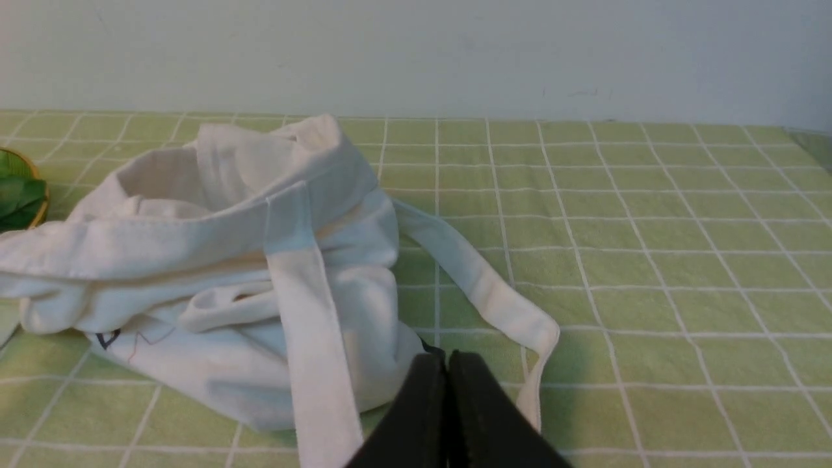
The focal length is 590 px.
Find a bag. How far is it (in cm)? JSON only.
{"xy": [212, 265], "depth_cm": 26.8}
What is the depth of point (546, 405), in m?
0.305
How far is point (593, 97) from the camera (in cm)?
56.0
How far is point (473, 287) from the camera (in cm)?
36.3
